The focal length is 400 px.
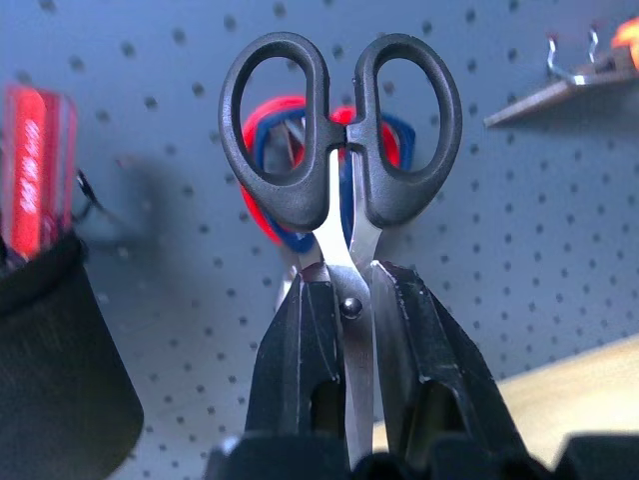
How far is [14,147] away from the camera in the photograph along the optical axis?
15.2 centimetres

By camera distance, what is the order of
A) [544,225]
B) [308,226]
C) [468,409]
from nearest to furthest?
[468,409] → [308,226] → [544,225]

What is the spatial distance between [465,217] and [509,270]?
0.064 meters

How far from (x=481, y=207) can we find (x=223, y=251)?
0.543 feet

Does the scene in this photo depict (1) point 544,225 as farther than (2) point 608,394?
No

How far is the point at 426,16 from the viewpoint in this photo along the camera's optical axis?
0.196m

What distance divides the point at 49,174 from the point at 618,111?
12.11 inches

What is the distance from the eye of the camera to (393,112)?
0.213m

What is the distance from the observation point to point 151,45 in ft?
0.603

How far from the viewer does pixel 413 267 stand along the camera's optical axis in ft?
0.873

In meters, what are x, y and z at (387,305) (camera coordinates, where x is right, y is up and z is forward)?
(0.015, -0.014, 0.087)

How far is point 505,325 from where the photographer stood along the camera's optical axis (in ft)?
1.021

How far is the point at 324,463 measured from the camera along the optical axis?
0.049 metres

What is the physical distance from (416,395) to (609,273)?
0.319 m

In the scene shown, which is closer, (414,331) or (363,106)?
(414,331)

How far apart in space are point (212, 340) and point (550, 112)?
0.846 feet

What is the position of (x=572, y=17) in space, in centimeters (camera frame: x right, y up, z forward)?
(13.5, 12.0, 20.6)

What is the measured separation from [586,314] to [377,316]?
12.36 inches

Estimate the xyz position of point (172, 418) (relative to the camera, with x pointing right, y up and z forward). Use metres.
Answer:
(-0.114, -0.135, 0.300)

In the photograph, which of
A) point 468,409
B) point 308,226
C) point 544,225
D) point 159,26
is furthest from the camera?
point 544,225

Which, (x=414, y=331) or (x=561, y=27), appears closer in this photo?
(x=414, y=331)

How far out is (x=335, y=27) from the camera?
0.628ft

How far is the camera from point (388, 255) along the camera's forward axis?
10.11 inches
